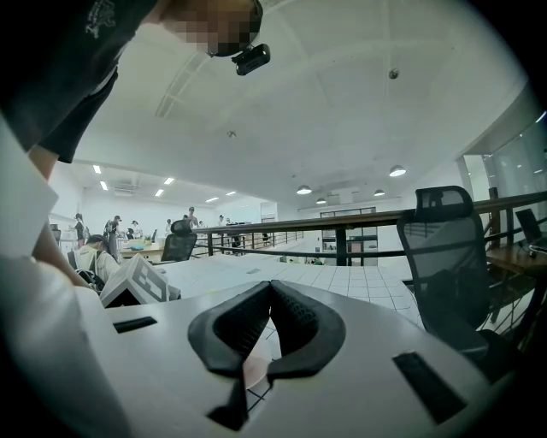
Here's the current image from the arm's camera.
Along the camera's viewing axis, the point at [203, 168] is 3.01m out.
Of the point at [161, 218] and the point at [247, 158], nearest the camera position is the point at [247, 158].
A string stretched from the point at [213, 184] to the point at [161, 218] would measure 3.66m.
